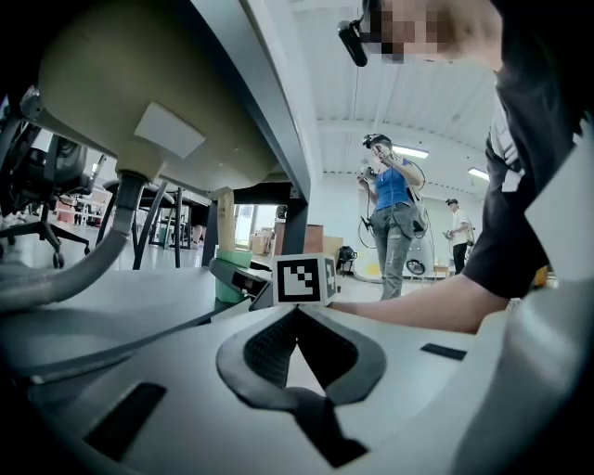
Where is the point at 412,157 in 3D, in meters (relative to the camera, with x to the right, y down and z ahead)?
(2.715, -1.873, 2.438)

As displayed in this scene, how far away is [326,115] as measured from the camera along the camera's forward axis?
195.6 cm

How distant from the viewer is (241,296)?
0.246 meters

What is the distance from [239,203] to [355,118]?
2706mm

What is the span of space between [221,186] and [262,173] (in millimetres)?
102

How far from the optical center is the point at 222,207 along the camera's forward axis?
0.247 metres

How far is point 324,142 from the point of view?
2649 mm

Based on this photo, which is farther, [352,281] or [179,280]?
[352,281]

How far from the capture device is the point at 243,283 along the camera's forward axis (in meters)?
0.188

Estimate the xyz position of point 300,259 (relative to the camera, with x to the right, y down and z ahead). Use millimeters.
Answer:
(5, 27, 169)

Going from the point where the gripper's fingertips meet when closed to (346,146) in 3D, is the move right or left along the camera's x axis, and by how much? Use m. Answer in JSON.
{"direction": "right", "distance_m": 1.101}

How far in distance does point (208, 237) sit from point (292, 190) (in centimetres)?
36.6

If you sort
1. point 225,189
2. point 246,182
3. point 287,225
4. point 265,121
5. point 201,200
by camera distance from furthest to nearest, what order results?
point 201,200 → point 287,225 → point 246,182 → point 225,189 → point 265,121

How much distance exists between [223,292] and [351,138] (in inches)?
128.99

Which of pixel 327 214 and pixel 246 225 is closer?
pixel 327 214

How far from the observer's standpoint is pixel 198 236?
2126 mm

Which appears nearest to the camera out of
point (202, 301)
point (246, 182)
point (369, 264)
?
point (202, 301)

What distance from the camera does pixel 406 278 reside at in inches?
125.60

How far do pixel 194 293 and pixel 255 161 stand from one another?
28.7 cm

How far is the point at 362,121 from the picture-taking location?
190.4 centimetres

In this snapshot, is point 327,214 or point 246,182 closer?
point 246,182

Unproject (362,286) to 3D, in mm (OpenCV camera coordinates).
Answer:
(1249, 924, 2415)

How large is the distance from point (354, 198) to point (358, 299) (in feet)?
9.706

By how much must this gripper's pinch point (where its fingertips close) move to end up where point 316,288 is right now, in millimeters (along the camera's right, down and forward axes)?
(16, 6, 48)

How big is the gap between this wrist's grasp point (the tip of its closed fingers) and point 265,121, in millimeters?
195

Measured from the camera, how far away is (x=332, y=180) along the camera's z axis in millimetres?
3931

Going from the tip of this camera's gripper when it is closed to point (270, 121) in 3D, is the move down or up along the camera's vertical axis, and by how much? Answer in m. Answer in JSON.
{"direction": "up", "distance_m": 0.195}
